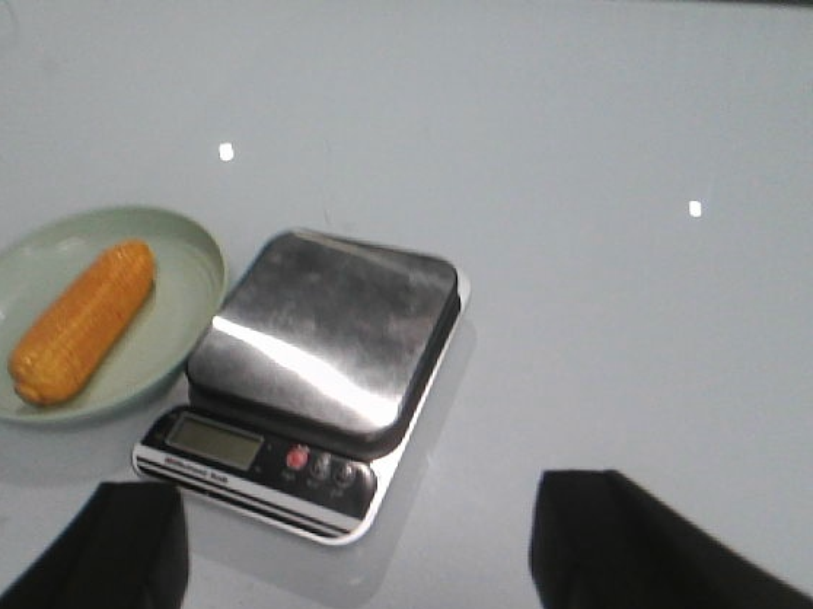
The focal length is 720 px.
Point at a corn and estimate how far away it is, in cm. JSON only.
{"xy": [83, 321], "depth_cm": 45.8}
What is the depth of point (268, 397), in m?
0.401
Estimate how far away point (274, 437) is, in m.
0.397
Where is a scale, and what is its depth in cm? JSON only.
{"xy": [324, 332], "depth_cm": 42.7}
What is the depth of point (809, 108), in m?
0.583
